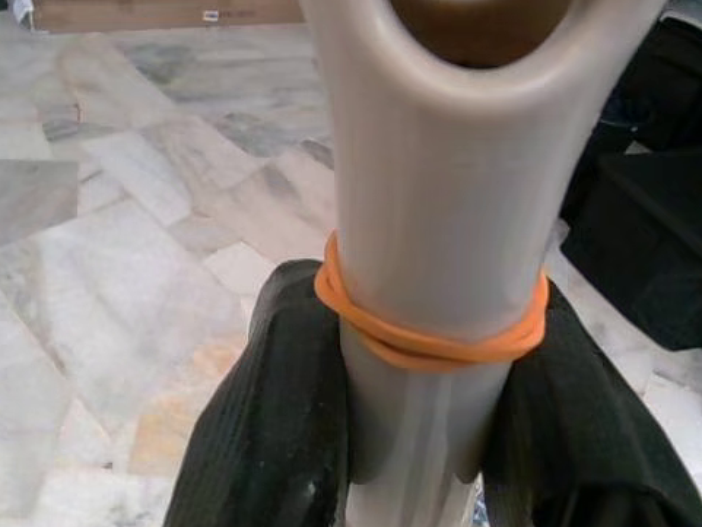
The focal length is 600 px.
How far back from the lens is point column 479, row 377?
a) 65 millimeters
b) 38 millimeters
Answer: a)
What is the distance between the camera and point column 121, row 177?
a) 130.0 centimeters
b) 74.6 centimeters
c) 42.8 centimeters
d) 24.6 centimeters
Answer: a)
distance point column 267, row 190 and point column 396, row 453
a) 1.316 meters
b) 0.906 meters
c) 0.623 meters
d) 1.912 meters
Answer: a)
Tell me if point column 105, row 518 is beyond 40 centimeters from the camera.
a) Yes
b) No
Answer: a)
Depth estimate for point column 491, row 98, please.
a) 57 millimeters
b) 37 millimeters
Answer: a)
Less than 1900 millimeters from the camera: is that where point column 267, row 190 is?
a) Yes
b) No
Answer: a)
